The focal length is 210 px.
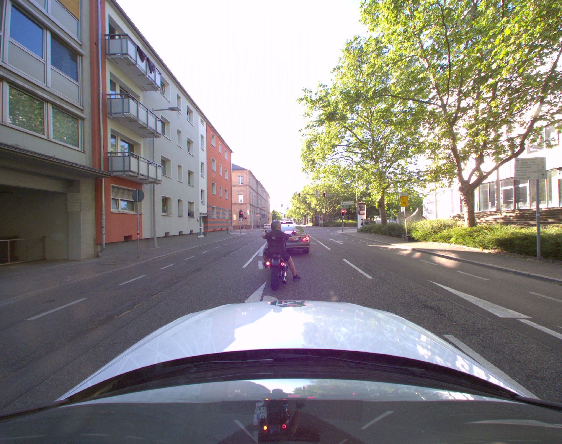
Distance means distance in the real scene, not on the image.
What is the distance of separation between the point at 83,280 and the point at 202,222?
15935 mm

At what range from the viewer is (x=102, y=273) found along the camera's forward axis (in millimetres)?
7133

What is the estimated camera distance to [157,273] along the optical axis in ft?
22.5

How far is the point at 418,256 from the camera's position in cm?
909

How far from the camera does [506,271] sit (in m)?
6.44

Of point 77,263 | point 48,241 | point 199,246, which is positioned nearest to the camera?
point 77,263

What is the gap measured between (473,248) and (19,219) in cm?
2045

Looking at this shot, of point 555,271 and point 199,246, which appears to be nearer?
point 555,271

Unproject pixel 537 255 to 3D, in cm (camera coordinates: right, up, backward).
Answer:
(870, -119, -724)

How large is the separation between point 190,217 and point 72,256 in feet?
31.4

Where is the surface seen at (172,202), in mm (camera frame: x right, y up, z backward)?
(-8308, 1340, -15512)

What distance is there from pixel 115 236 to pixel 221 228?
16740 mm

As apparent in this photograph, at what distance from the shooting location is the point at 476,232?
403 inches

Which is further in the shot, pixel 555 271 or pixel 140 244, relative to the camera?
pixel 140 244

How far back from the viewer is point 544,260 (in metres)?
7.15

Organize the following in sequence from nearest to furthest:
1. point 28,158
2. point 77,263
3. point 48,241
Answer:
point 28,158 → point 77,263 → point 48,241

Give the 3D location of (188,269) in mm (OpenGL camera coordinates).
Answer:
(-3365, -1687, -7361)

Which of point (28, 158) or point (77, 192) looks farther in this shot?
point (77, 192)

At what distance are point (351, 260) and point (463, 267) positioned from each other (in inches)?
139

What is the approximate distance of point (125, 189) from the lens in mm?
11481

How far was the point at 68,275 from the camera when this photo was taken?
6780 mm

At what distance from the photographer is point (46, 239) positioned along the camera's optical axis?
9025 millimetres

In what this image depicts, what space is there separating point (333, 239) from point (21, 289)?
16587 mm
